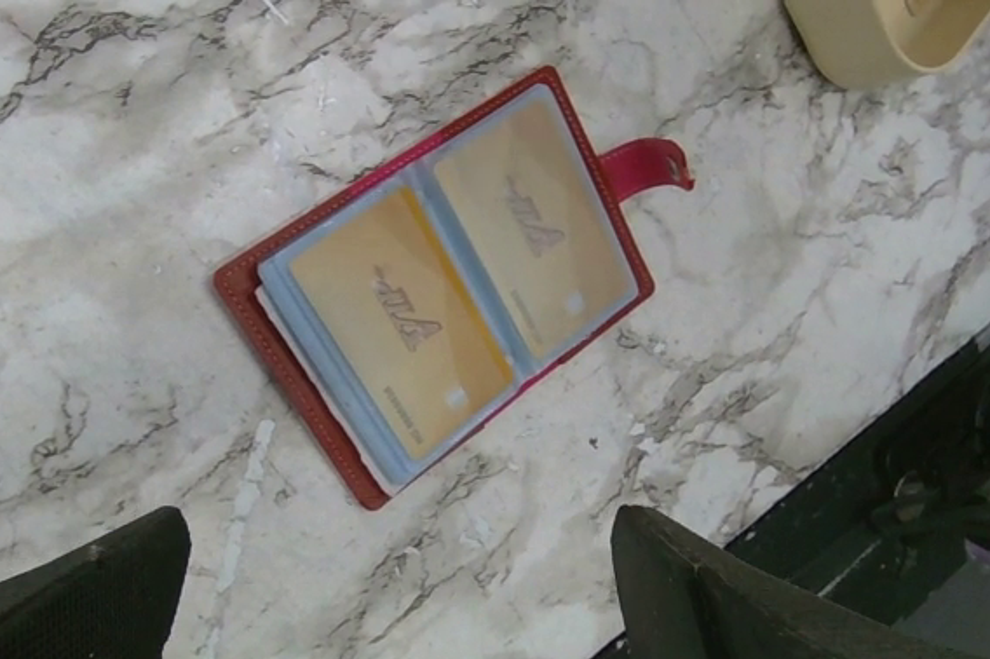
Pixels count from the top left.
how much to nudge the hand left or right for the gold credit card at pixel (513, 183)
I need it in centimetres. Answer in JSON. Positive means left.
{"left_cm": -3.8}
Let me know if the card holder at pixel (441, 283) or the beige tray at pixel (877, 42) is nearer to the fingertips. Answer in JSON.
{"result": "card holder"}
How far ahead of the fingertips is the gold credit card at pixel (513, 183), measured along the gripper's pointing direction? I need it in centimetres. Answer in JSON.
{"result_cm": 17.1}
